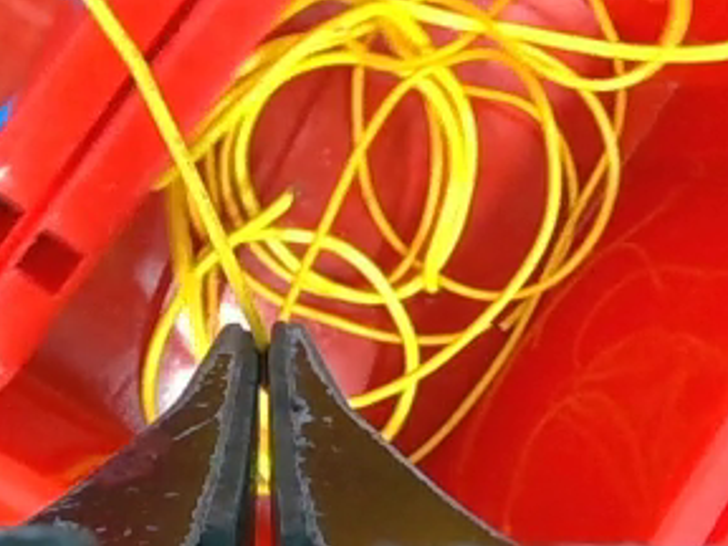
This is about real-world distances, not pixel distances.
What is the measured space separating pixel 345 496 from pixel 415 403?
0.145 meters

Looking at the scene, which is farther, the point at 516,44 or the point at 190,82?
the point at 516,44

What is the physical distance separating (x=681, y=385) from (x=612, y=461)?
0.061 feet

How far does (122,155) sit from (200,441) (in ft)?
0.162

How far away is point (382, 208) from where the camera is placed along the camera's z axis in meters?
0.224

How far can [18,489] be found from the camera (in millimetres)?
164

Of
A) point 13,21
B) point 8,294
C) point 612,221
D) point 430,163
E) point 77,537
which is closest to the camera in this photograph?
point 77,537

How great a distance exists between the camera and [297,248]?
216 mm

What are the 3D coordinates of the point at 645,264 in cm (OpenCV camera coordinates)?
(5.9, -0.2, 21.5)

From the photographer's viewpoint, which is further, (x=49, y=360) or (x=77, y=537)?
(x=49, y=360)

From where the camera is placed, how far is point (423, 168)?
0.224m

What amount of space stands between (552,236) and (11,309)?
0.143 metres

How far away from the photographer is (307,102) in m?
0.214

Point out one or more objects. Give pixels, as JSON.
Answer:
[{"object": "yellow cables", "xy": [443, 155]}]

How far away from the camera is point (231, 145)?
205 mm

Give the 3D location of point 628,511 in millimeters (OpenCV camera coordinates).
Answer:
(45, 41, 177)

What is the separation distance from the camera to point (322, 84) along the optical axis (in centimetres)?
21.5

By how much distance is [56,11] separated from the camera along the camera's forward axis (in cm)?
19.3
